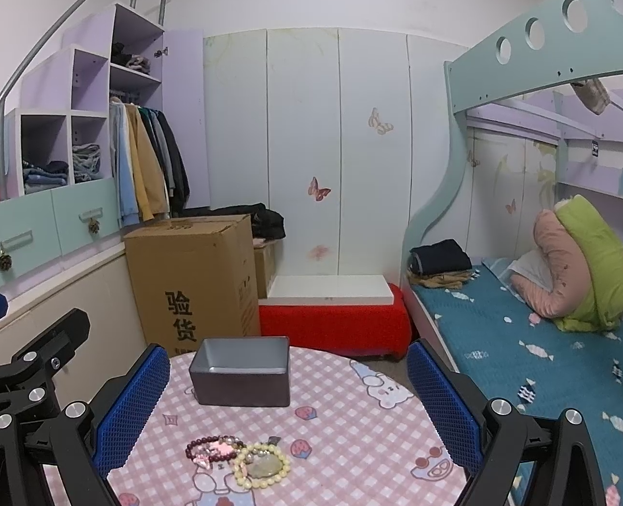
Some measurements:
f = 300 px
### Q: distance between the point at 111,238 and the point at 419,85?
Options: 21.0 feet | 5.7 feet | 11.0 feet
5.7 feet

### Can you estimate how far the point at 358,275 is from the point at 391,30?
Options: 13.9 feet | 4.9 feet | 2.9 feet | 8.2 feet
4.9 feet

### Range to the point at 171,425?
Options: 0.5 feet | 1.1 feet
1.1 feet

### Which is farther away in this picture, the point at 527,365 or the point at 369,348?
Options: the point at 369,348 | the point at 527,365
the point at 369,348

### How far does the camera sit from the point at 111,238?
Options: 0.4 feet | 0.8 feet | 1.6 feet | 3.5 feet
3.5 feet

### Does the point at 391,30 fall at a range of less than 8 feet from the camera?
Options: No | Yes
Yes

